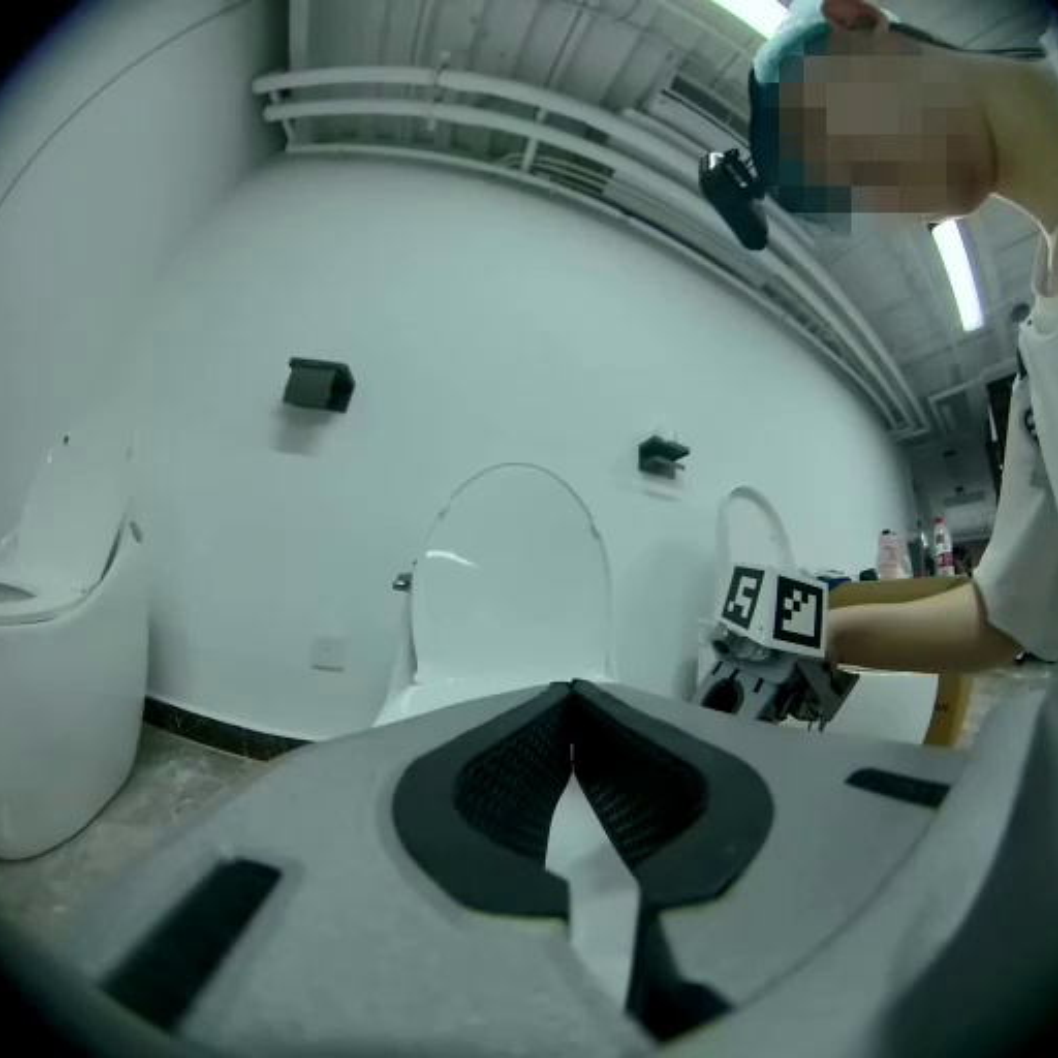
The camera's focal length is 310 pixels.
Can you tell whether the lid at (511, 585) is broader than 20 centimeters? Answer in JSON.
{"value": true}
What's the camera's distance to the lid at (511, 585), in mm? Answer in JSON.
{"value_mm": 541}
